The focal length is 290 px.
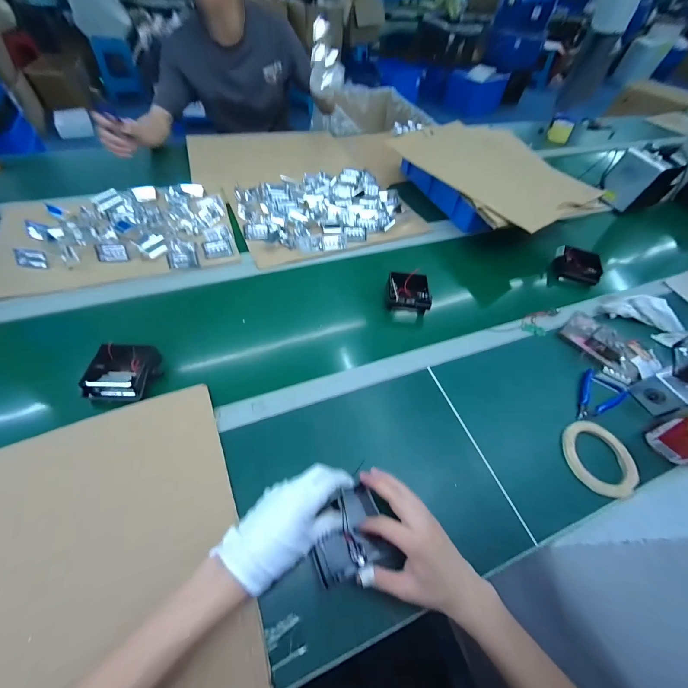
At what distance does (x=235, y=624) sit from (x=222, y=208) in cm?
83.5

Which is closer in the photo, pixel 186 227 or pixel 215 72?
pixel 186 227

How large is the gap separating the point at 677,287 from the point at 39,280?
81.93 inches

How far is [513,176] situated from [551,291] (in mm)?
349

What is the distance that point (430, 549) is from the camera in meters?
0.336

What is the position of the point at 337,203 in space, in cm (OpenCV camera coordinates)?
(-1.9, -39.8, 83.5)

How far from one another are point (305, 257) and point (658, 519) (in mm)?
769

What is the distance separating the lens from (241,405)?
485 mm

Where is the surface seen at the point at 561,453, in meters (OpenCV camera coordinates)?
(0.356, 0.179, 0.483)

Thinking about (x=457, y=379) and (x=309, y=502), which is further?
(x=457, y=379)

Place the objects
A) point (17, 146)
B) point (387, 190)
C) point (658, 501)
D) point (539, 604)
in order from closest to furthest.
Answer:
point (658, 501) < point (539, 604) < point (387, 190) < point (17, 146)

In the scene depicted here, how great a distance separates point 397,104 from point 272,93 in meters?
0.851

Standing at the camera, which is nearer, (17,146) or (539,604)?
(539,604)

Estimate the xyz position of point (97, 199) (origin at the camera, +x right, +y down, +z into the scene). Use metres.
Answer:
(-0.614, -0.359, 0.734)

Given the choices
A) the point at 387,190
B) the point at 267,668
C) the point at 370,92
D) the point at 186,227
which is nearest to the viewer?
the point at 267,668

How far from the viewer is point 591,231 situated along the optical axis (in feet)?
3.345

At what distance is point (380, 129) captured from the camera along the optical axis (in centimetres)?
174.1

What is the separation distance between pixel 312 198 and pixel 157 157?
2.056 feet

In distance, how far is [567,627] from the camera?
41.5 cm

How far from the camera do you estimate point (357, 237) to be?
0.753 meters

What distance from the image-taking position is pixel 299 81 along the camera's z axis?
3.490 feet

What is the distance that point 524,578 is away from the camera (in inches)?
19.04

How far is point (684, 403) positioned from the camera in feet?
1.591
